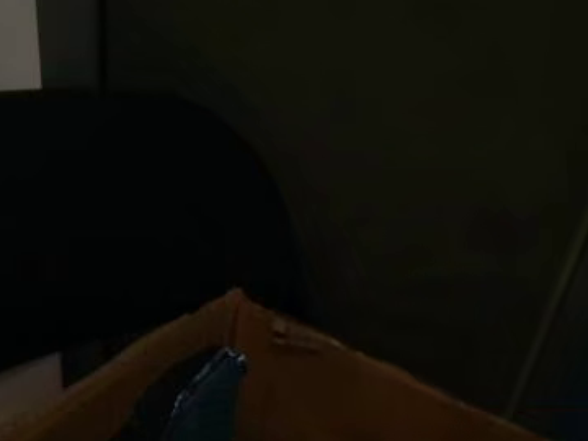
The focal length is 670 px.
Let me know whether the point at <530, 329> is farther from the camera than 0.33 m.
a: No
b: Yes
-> b
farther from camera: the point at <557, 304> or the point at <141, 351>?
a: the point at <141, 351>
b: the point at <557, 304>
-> b
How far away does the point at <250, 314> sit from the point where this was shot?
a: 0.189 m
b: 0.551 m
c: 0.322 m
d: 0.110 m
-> b
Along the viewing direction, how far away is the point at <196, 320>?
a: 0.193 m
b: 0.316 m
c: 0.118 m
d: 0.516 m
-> d
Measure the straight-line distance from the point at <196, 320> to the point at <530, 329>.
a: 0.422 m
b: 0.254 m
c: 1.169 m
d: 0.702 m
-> a
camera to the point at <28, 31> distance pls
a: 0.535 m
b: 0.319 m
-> a
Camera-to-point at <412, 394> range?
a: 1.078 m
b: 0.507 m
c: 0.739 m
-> b
